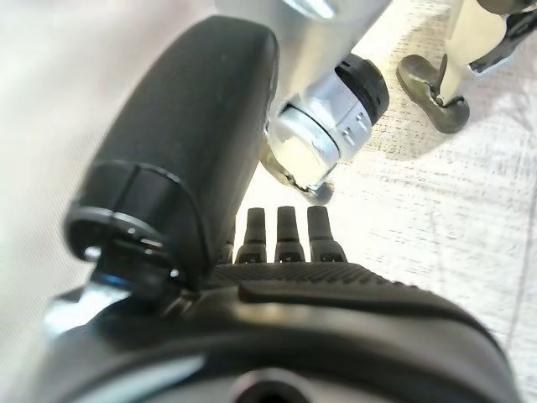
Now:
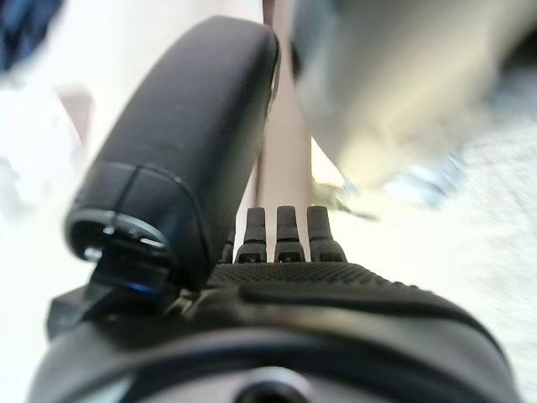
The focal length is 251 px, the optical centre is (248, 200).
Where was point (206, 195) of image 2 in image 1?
on the gripper
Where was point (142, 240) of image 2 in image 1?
on the gripper
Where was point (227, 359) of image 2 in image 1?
on the gripper
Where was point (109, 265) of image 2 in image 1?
on the gripper
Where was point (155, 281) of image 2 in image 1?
on the gripper
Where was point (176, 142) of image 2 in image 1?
moved
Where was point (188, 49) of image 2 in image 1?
moved
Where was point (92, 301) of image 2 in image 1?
on the gripper
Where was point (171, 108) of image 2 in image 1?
moved
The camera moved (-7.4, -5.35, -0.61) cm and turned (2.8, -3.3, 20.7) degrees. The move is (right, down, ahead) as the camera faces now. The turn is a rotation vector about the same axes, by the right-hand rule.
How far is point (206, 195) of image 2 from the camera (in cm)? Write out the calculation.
Match in image 1: it moves with the camera, so can't triangulate
Depth ≈ 6.0 cm
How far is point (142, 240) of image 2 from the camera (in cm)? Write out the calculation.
Match in image 1: it moves with the camera, so can't triangulate
Depth ≈ 5.4 cm
